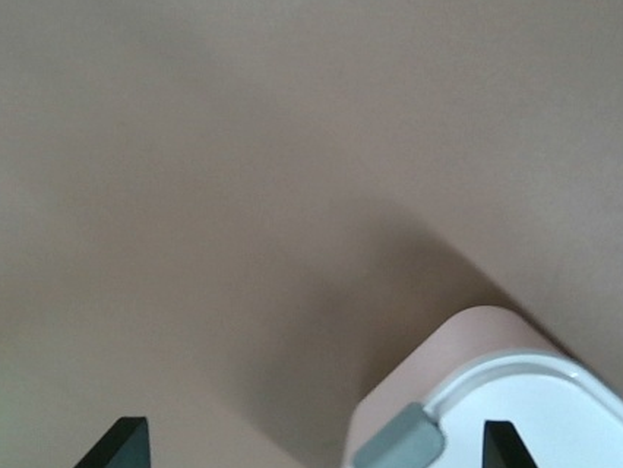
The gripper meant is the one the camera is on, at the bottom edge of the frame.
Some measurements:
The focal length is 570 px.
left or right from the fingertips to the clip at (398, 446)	Right.
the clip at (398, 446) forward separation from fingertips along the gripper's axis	7.3 in.
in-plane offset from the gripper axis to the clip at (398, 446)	Right by 1.6 in / down by 3.5 in.
